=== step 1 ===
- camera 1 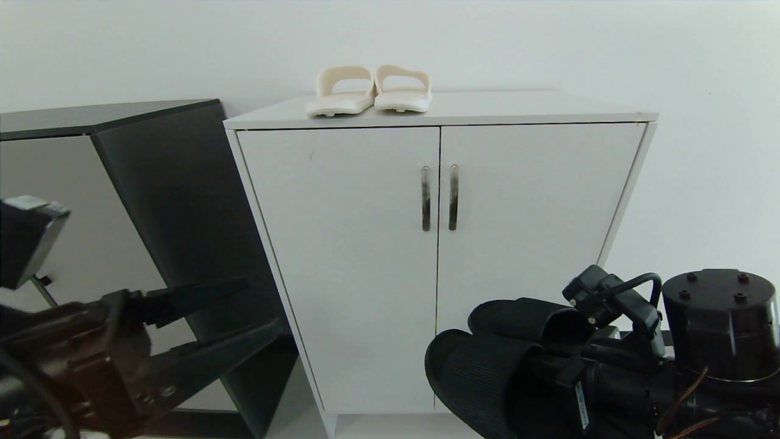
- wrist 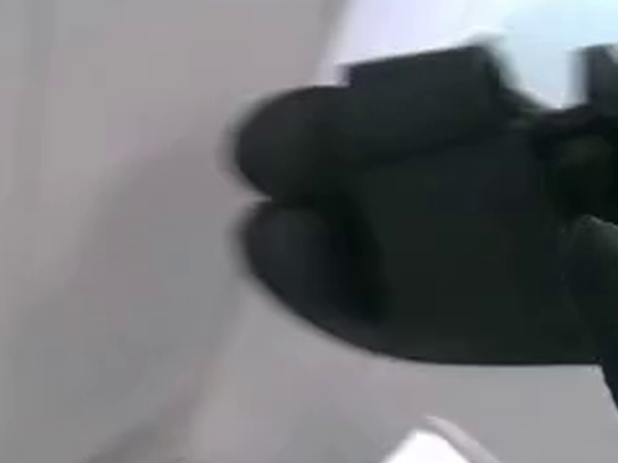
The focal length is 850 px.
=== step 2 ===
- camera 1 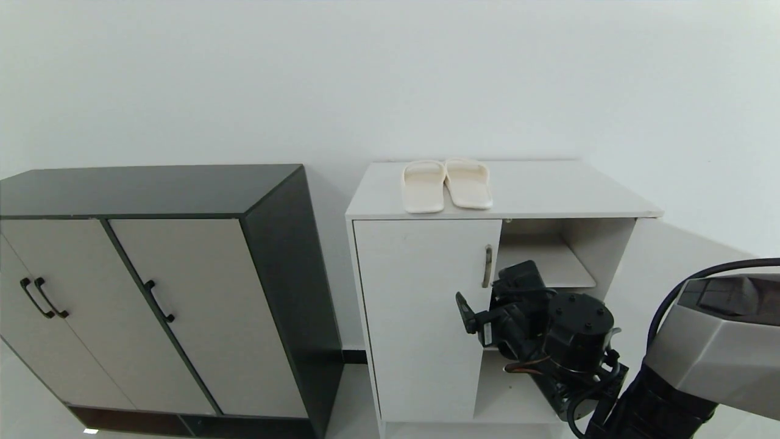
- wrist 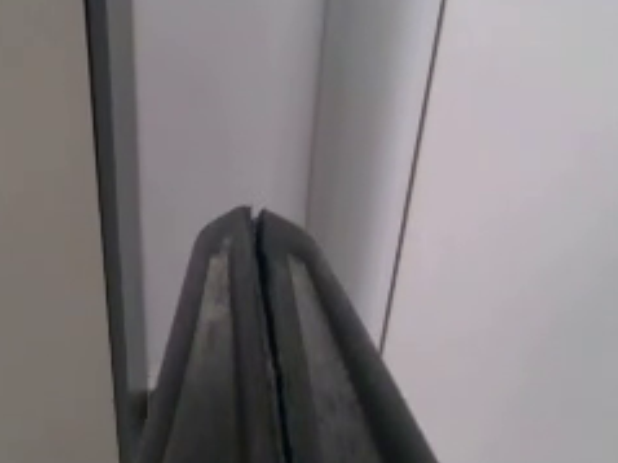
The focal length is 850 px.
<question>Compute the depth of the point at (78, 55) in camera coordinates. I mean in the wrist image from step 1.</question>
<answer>469mm</answer>
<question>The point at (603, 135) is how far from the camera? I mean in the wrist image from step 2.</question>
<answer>620mm</answer>
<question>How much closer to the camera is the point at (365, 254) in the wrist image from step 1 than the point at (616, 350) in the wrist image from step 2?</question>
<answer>401mm</answer>
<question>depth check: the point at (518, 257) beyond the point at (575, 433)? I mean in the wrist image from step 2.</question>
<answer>no</answer>
